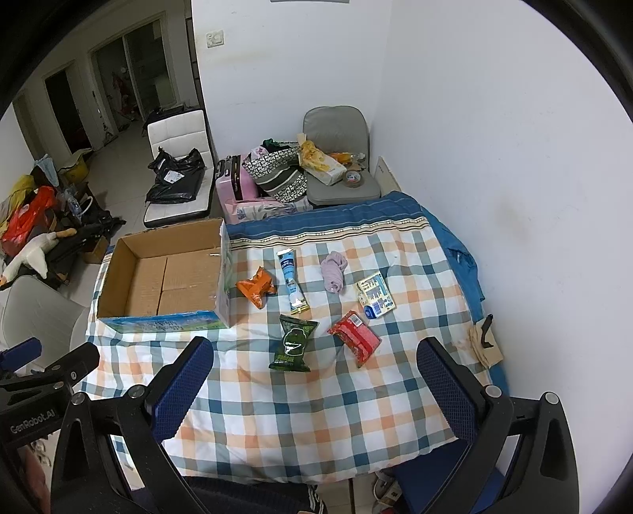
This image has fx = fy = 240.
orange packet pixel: (x=256, y=292)
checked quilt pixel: (x=325, y=399)
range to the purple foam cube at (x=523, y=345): not in frame
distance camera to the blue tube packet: 57.9 cm
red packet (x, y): (x=355, y=336)
